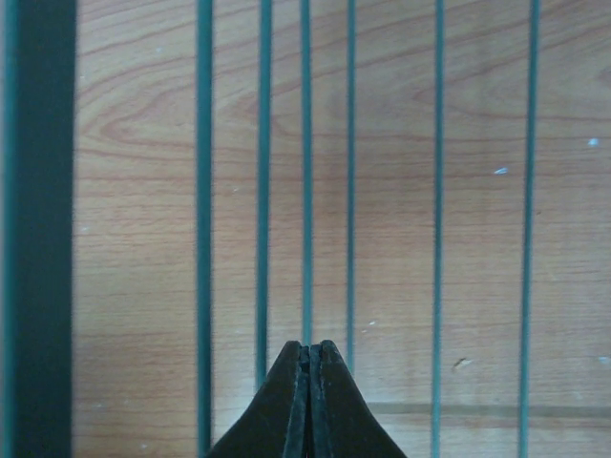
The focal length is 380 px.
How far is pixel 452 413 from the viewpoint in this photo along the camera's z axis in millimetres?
149

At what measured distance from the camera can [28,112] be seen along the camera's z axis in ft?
0.533

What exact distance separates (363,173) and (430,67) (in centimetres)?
4.9

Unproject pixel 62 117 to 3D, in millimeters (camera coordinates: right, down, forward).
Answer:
(-106, -48, 162)

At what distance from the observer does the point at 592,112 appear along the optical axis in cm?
14.2

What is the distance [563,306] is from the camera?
0.145 metres

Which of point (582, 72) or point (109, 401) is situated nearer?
point (582, 72)

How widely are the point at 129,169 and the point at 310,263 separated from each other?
88mm

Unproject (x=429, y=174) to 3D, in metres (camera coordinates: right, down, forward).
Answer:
(0.049, -0.021, 0.148)

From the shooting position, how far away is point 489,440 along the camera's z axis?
0.487 ft

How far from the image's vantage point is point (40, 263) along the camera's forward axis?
0.537 feet

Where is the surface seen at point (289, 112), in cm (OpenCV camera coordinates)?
(-0.6, -4.7, 15.3)

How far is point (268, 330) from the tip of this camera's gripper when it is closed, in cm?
6.3

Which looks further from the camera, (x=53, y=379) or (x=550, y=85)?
(x=53, y=379)

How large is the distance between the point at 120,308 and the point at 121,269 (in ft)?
0.056

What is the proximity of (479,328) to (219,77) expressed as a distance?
0.147 m

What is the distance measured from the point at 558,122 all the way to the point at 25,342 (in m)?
0.242

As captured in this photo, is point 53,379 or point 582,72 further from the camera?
point 53,379

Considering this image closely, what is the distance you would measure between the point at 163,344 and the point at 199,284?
0.031 metres

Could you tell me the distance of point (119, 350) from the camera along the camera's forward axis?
0.162 m

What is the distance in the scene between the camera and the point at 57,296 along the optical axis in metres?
0.164

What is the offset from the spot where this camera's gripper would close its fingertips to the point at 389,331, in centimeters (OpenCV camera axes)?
(3.3, 1.0, 5.6)

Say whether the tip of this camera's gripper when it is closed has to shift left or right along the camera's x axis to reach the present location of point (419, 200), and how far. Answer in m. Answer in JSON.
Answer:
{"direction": "right", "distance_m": 0.044}

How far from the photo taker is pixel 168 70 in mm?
157

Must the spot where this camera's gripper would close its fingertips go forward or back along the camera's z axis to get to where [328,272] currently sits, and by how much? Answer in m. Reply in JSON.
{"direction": "forward", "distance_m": 0.057}
